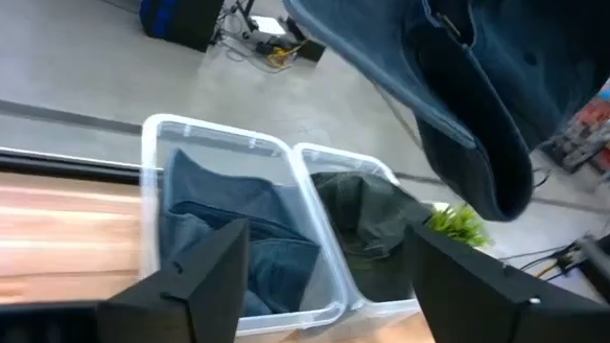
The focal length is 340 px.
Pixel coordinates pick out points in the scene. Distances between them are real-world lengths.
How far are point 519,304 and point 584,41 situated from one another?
218 millimetres

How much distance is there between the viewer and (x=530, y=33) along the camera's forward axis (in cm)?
20.8

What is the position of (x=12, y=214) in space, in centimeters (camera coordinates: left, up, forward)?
(34.1, -5.0, 38.4)

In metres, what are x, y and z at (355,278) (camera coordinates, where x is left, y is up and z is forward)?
(-0.069, -0.145, 0.458)

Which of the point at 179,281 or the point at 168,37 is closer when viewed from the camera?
the point at 179,281

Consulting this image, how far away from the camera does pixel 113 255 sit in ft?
1.37

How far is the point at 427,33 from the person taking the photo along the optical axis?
19.7cm

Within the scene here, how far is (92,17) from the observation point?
2.04 m

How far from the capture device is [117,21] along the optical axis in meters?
2.14

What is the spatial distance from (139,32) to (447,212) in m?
2.32

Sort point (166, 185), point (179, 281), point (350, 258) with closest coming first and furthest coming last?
point (179, 281)
point (166, 185)
point (350, 258)

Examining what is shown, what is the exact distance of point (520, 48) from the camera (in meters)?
0.21

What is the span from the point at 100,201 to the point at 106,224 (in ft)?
0.12

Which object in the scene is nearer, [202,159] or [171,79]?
[202,159]

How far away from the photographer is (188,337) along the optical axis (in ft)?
0.20

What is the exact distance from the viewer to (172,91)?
1.96 metres

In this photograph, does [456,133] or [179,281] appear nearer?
[179,281]

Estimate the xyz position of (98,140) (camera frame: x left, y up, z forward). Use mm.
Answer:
(915, 136, 1481)

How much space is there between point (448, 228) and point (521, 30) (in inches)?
13.80

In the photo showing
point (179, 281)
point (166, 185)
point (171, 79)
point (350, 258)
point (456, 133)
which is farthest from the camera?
point (171, 79)

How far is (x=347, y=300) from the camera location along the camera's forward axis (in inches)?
13.25

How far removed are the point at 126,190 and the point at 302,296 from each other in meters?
0.31

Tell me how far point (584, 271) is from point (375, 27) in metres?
0.90
